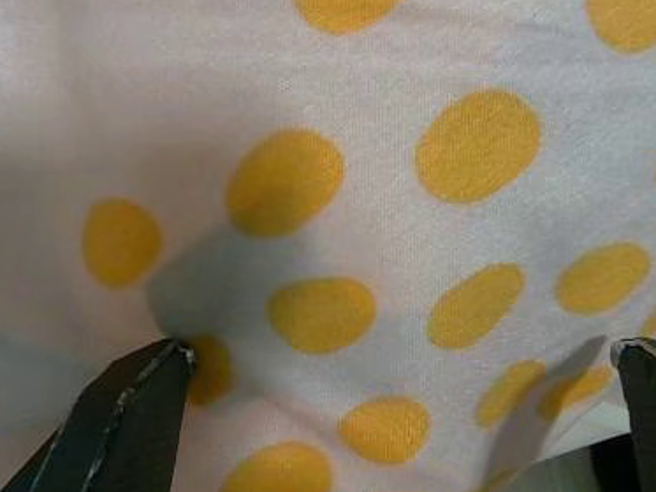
How far is pixel (440, 336) from me, looking through this camera? Answer in a sentence. Answer: Seen from the camera, pixel (440, 336) lies at a depth of 4.2 inches.
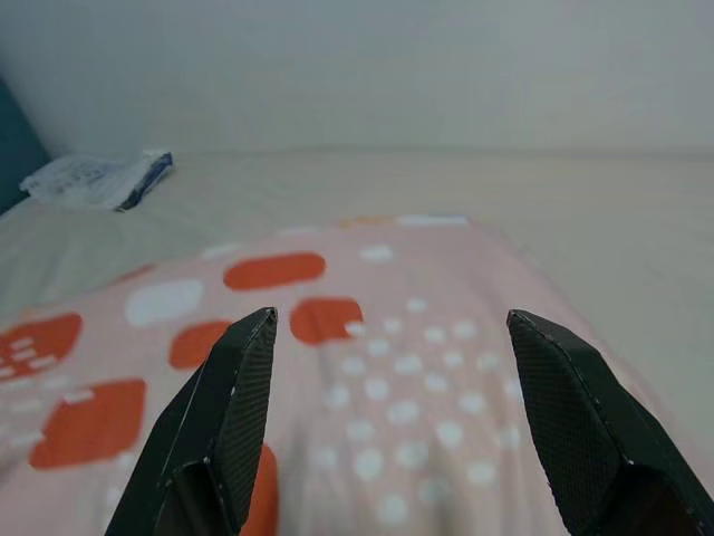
How far is pixel (316, 154) from me, looking through this camera? Answer in a sentence. Answer: Seen from the camera, pixel (316, 154) lies at a depth of 35.9 inches.
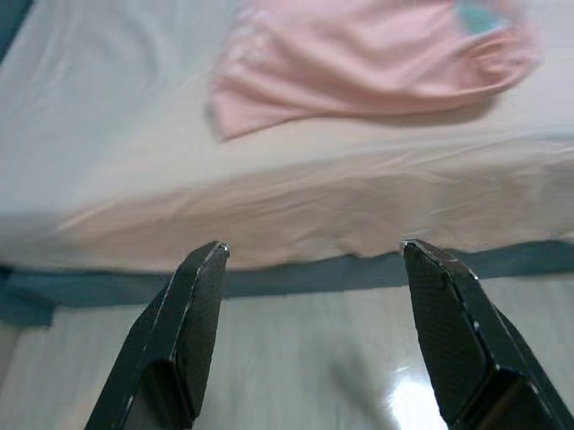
How far is pixel (382, 329) from me, looking through this camera? Answer in a sentence. Answer: Seen from the camera, pixel (382, 329) lies at a depth of 28.3 inches.
